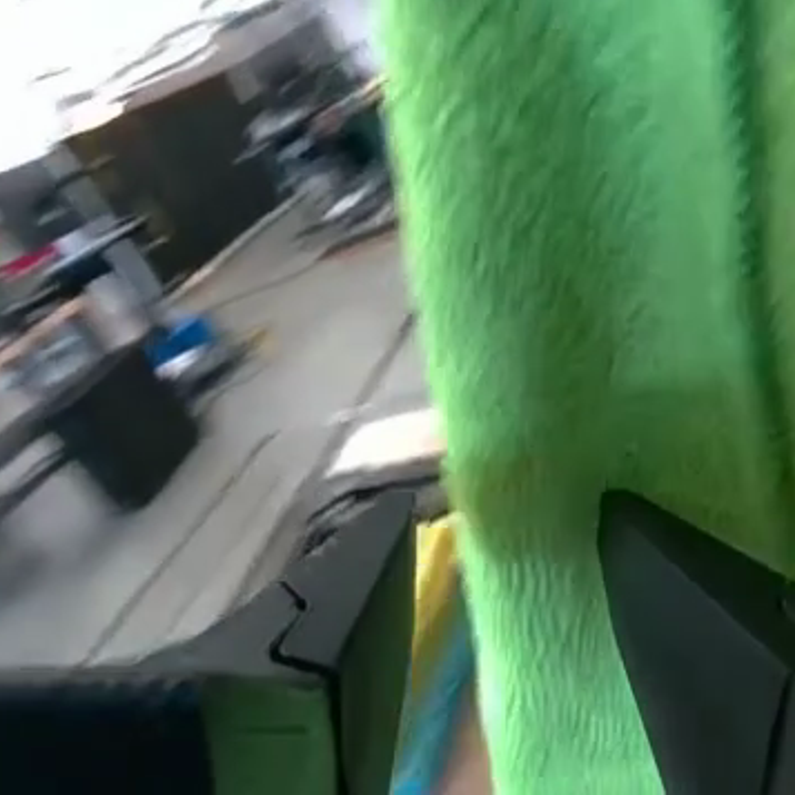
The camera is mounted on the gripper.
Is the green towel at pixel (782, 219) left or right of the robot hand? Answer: Pretty sure it's right.
